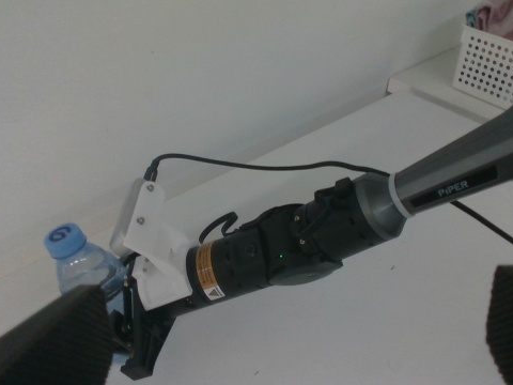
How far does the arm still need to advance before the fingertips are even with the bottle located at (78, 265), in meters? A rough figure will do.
Still 0.26 meters.
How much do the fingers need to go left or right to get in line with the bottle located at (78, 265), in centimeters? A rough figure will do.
That's 17 centimeters to the left.
